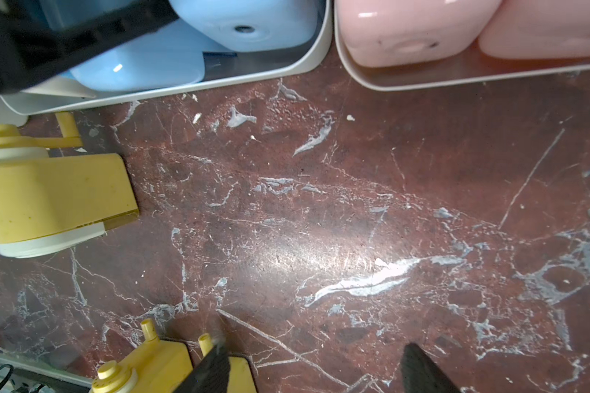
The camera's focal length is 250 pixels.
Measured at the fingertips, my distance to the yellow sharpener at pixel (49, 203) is 218 mm.
